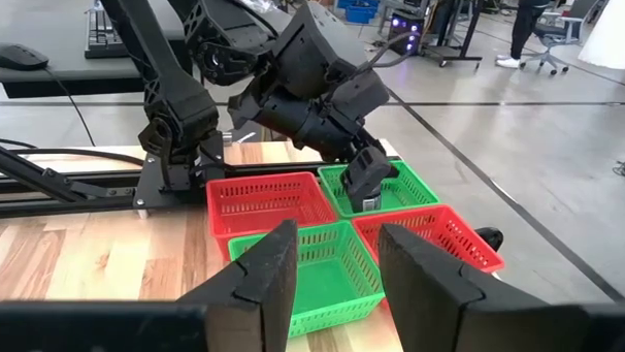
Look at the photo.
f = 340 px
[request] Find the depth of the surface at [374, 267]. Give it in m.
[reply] The surface at [374, 267] sits about 0.367 meters away.
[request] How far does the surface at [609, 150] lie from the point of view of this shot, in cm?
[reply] The surface at [609, 150] sits about 295.5 centimeters away.
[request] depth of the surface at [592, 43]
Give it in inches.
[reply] Depth: 202.2 inches.
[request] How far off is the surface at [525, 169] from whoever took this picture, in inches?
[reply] Close to 99.1 inches.
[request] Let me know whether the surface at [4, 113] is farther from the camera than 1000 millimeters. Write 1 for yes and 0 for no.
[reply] 1
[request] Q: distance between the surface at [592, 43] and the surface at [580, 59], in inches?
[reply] About 13.3 inches apart.
